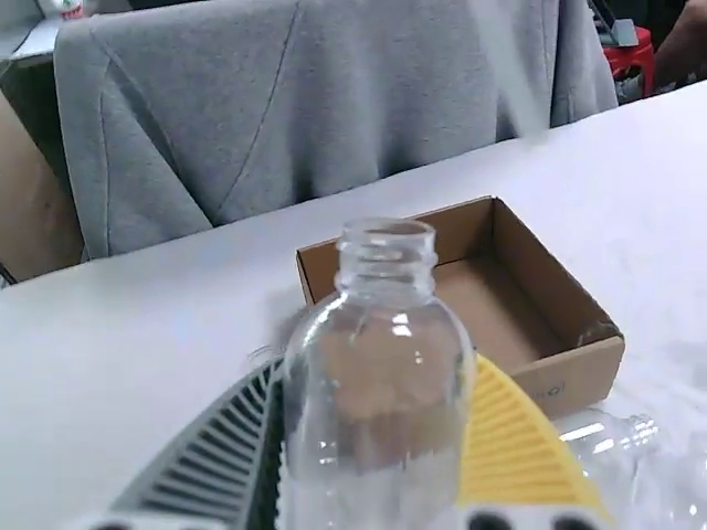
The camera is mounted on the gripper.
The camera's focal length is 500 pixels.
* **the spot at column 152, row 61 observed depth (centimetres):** 46
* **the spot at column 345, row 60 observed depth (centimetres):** 50
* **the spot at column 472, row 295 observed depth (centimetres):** 44
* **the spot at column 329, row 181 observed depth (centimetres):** 59
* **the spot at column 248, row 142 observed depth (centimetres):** 53
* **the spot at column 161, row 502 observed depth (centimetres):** 8
